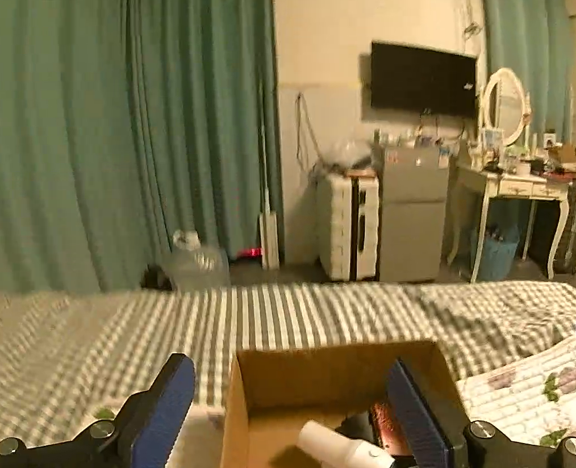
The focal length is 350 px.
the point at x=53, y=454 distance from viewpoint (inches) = 2.3
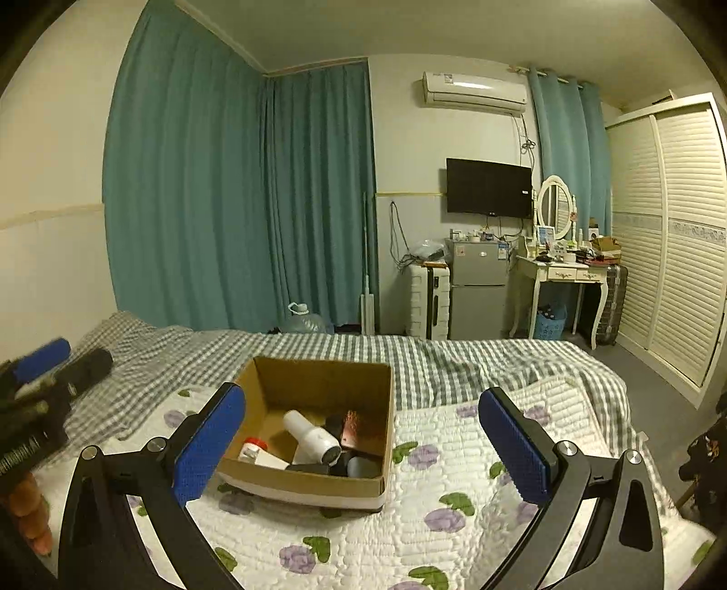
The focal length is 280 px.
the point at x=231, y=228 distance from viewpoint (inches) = 67.4
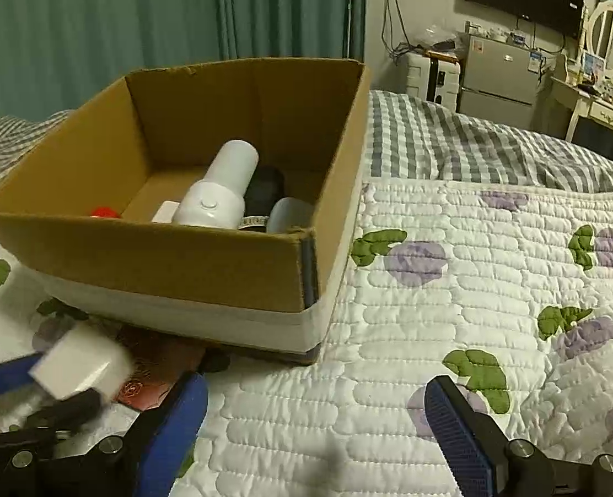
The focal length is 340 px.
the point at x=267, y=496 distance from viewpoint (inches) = 5.2
